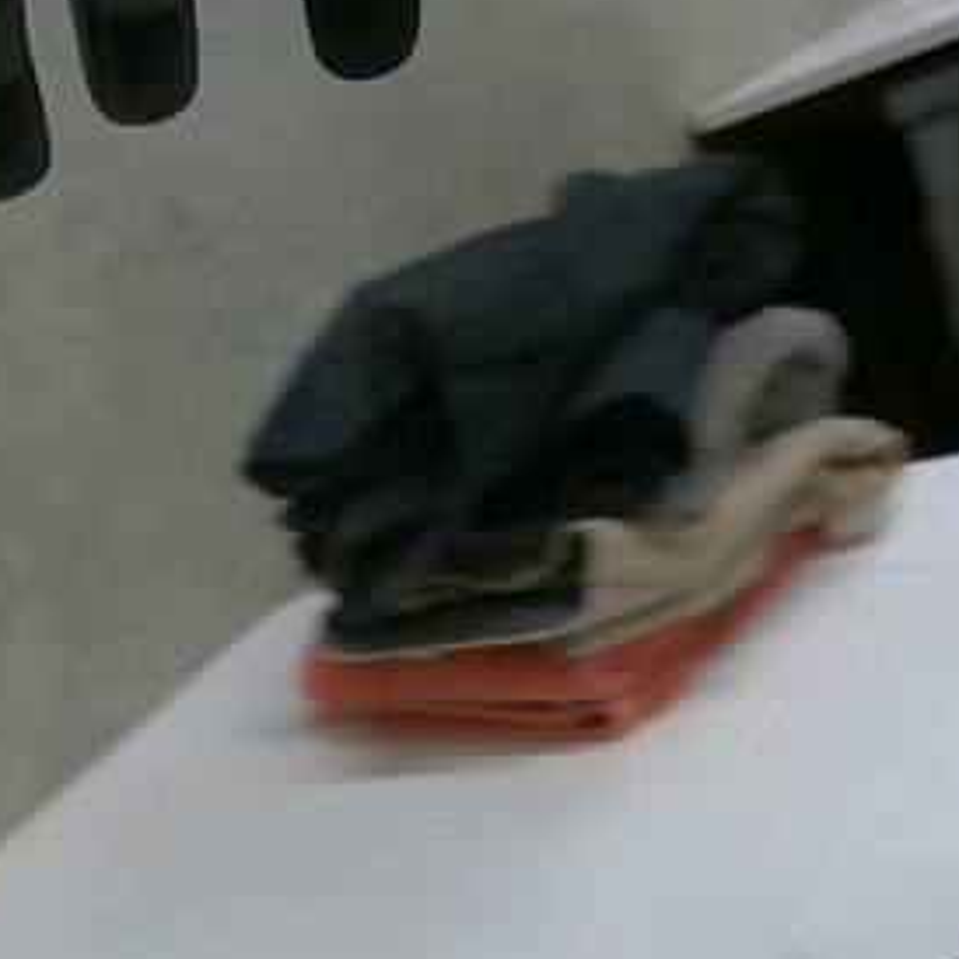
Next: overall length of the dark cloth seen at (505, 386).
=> 243 mm
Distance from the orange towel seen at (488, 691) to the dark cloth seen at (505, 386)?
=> 150 mm
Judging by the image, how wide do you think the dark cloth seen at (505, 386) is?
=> 121 mm
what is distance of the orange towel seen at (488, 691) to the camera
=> 594 mm
